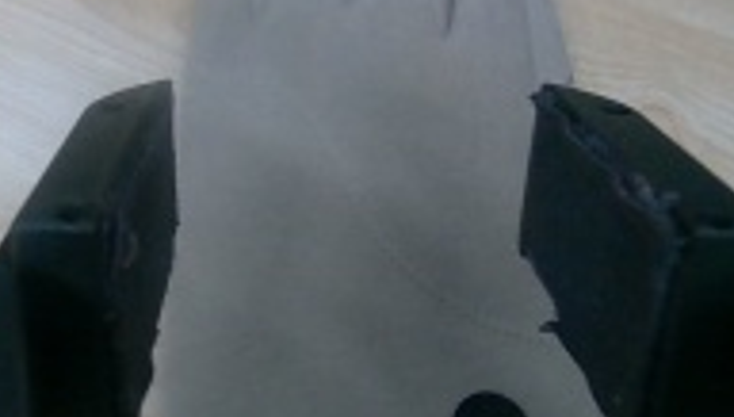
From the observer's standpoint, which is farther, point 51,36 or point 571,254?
point 51,36

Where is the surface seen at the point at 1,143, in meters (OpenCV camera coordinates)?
(-0.080, -0.014, 0.173)

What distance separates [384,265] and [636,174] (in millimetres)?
81

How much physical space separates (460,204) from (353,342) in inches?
1.32

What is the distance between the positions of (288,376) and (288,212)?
3.1 cm

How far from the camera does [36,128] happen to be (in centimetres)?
17.6

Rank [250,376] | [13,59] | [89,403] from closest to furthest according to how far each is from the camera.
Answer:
[89,403], [250,376], [13,59]

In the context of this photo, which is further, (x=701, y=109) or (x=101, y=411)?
(x=701, y=109)

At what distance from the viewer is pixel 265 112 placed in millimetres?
167

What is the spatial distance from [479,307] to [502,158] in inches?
1.18

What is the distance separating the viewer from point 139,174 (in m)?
0.08

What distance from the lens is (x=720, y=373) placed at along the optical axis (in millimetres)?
80

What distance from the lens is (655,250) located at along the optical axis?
7.7 cm

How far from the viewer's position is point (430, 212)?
163 millimetres

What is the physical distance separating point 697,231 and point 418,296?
0.288 feet

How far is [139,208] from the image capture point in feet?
0.27

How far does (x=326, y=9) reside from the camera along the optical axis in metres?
0.17

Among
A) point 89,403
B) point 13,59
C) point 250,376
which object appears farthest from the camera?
point 13,59

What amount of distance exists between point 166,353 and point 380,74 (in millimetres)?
69

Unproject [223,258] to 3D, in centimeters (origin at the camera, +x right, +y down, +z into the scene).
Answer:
(-2.8, 0.9, 15.9)

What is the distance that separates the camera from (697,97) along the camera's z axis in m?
0.20

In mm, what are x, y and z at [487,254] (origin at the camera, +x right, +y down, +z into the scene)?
(22, 8, 162)

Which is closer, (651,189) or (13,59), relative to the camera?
(651,189)
